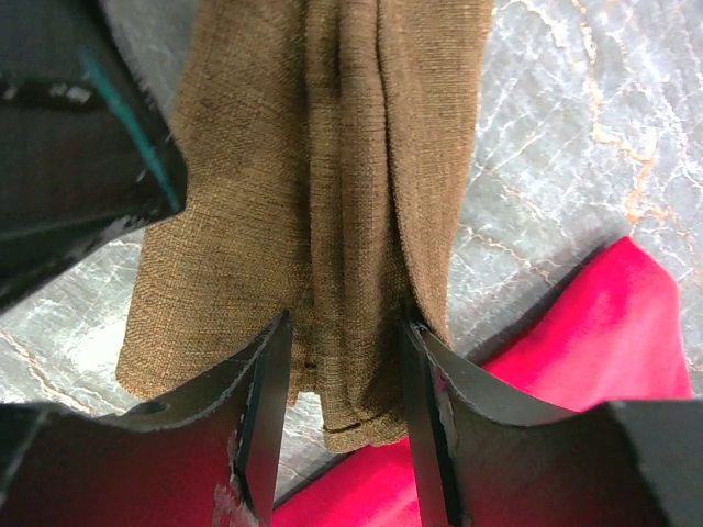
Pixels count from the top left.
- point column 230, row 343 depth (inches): 5.5
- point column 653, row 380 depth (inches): 8.4
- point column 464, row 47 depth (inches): 5.0
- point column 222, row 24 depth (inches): 4.2
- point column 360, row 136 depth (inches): 4.6
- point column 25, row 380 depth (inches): 5.6
